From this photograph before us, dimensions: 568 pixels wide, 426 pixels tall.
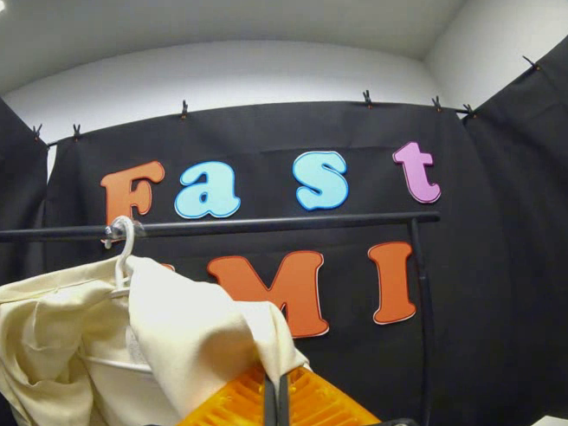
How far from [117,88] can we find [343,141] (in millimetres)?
1573

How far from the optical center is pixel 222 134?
111.2cm

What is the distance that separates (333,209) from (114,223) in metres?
0.789

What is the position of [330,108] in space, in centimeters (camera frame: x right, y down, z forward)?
(22.4, -56.6, 122.7)

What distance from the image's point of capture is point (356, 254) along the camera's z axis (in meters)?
0.904

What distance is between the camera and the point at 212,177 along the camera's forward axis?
40.01 inches

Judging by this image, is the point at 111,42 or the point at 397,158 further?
the point at 111,42

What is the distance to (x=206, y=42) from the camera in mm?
1940

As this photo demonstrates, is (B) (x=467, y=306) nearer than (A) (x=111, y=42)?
Yes

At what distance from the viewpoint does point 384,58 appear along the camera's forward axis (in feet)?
7.311

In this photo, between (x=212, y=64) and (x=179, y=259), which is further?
(x=212, y=64)

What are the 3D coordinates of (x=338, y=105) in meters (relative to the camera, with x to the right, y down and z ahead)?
(0.272, -0.600, 1.247)

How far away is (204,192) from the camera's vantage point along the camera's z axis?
0.989m

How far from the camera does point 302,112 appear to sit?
119.9cm

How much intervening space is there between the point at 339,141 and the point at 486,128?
0.939 metres

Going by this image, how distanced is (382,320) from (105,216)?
111.8cm

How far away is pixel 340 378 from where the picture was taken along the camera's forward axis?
0.754 metres

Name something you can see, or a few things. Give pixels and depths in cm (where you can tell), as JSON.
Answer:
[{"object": "wall", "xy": [235, 79], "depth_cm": 177.5}, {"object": "booth cloth", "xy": [546, 240]}]
